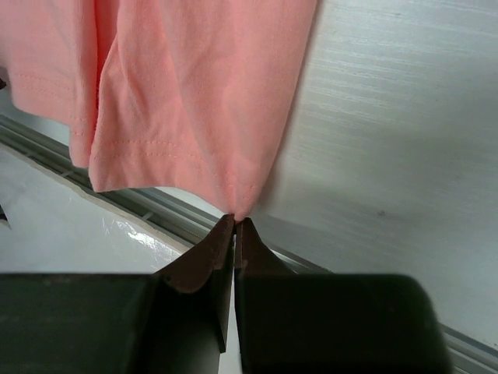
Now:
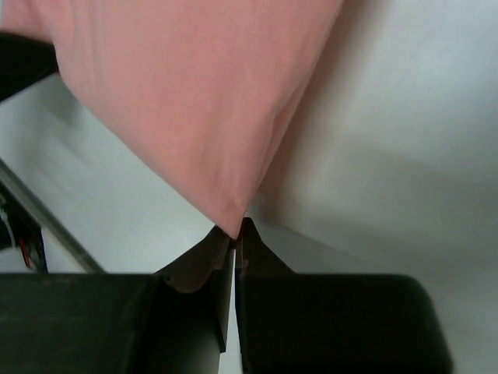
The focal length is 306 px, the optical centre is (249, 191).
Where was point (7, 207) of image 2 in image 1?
out of view
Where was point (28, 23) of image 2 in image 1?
out of view
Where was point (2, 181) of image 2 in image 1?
out of view
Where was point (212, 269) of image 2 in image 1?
on the gripper
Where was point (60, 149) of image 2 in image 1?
out of view
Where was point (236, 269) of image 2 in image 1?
on the gripper
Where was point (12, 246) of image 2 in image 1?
out of view
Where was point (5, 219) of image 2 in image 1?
out of view
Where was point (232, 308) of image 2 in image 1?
on the gripper
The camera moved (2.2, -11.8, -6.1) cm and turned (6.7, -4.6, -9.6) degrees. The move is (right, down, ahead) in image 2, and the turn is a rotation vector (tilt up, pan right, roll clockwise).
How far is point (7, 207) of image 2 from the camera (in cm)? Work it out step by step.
Same point in image 1: out of view, so can't triangulate
Estimated depth ≈ 47.3 cm
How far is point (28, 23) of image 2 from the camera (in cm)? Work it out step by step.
Same point in image 1: out of view, so can't triangulate
Estimated depth ≈ 21.0 cm
